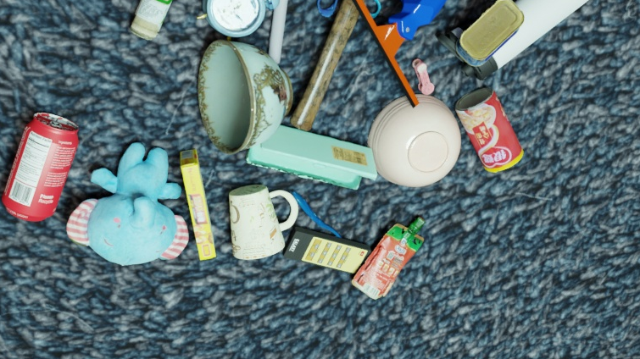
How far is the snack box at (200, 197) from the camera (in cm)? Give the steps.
Opposite edges: (186, 150), (208, 259)
Real size ≈ 16.7 cm
Size in pixels = √((208 − 186)² + (259 − 150)²) = 111 px
Focal length ≈ 780 px
Distance from the camera = focal length × real size ÷ size in pixels = 780 × 16.7 ÷ 111 = 117.4 cm
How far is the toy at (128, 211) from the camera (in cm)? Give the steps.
Opposite edges: (132, 142), (132, 264)
Real size ≈ 17.8 cm
Size in pixels = 264 − 142 = 122 px
Distance from the camera = focal length × real size ÷ size in pixels = 780 × 17.8 ÷ 122 = 113.8 cm
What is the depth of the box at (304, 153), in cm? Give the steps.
Opposite edges: (253, 145), (377, 176)
Real size ≈ 19.2 cm
Size in pixels = √((377 − 253)² + (176 − 145)²) = 128 px
Distance from the camera = focal length × real size ÷ size in pixels = 780 × 19.2 ÷ 128 = 117.0 cm
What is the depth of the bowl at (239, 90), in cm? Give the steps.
Opposite edges: (235, 41), (235, 153)
Real size ≈ 15.8 cm
Size in pixels = 153 − 41 = 112 px
Distance from the camera = focal length × real size ÷ size in pixels = 780 × 15.8 ÷ 112 = 110.0 cm
